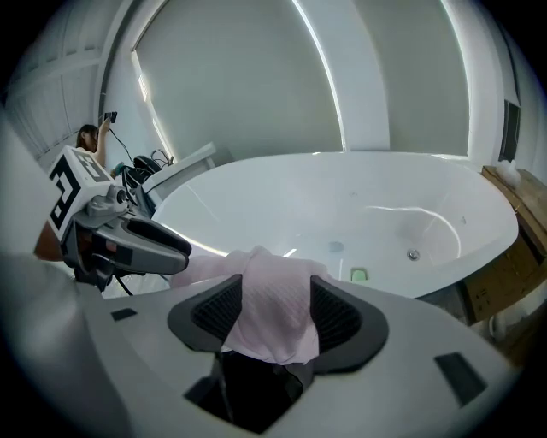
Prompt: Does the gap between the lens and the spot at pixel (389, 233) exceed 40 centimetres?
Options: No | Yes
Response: Yes

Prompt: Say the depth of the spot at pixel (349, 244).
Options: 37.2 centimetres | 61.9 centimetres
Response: 61.9 centimetres

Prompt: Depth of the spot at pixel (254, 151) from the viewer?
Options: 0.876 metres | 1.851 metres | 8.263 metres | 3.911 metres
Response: 0.876 metres

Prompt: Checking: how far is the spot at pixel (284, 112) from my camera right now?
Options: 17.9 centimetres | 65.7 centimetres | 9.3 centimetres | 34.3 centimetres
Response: 65.7 centimetres

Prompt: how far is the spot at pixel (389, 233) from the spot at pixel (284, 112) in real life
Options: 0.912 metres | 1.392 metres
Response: 0.912 metres

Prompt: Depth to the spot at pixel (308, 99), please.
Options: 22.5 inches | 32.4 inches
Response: 22.5 inches

